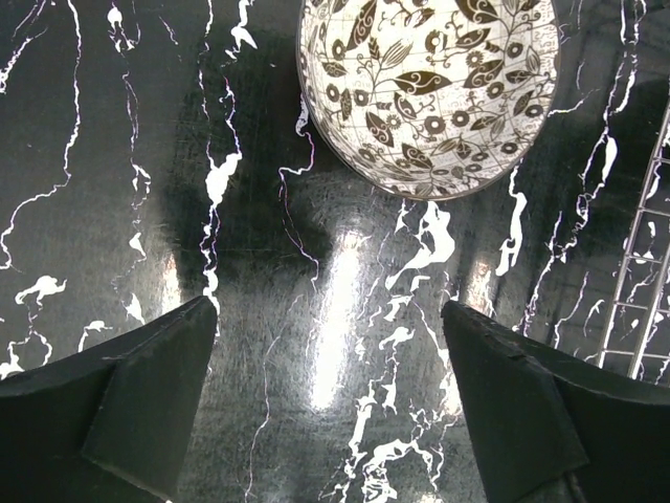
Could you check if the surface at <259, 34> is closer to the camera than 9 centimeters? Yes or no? no
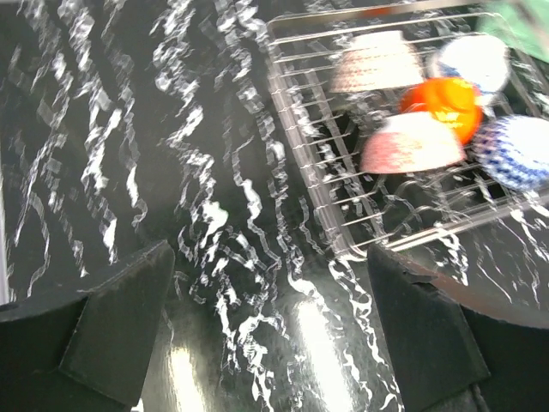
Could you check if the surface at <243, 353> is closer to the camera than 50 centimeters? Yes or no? yes
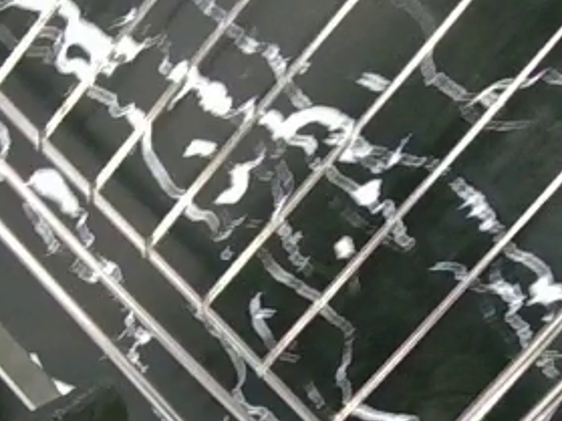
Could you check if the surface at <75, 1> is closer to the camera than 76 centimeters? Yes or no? yes
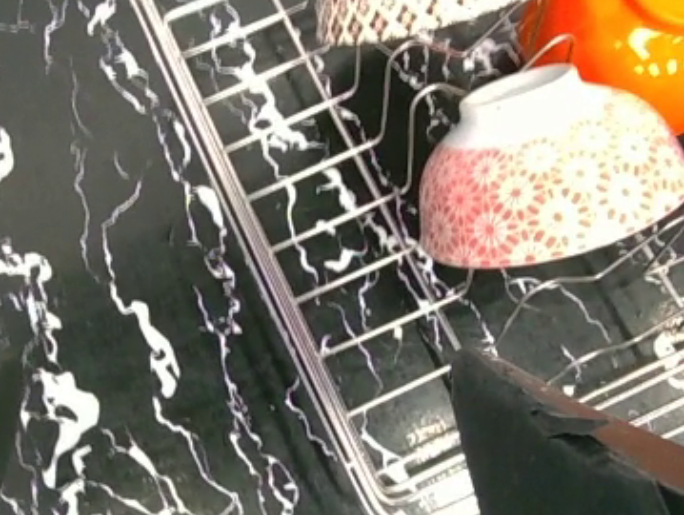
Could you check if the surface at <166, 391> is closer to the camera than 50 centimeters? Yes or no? yes
